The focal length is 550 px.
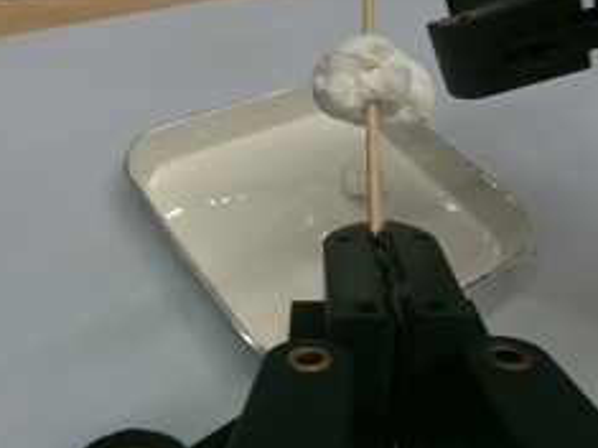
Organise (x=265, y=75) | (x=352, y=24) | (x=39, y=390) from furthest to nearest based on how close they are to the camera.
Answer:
(x=352, y=24), (x=265, y=75), (x=39, y=390)

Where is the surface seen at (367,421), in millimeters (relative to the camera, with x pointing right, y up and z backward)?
(10, -29, -79)

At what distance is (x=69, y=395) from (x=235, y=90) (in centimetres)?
20.1

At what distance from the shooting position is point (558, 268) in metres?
0.26

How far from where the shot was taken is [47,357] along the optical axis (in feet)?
0.67

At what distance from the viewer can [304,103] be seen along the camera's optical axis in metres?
0.31

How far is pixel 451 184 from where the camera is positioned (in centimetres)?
28.5

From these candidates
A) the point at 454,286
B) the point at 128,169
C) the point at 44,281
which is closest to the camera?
the point at 454,286

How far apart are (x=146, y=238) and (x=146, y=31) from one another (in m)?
0.18

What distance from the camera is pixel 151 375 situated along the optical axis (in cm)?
20.3

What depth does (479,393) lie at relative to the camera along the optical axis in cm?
6.6

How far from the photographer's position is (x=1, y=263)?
0.23 meters

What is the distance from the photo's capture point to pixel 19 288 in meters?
0.22

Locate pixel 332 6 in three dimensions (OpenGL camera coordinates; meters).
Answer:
(0.026, 0.163, -0.423)

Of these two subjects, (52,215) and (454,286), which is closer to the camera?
(454,286)

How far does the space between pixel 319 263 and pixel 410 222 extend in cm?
5.5

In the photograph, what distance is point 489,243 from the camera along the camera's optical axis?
0.27 m

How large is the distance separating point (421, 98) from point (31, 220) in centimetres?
18.4

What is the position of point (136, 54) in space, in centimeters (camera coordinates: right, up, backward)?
(-9.9, 10.3, -34.8)

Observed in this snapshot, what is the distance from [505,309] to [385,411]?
0.592ft

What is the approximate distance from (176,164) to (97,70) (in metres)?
0.10

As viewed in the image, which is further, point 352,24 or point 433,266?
point 352,24

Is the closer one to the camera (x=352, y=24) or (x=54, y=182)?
(x=54, y=182)
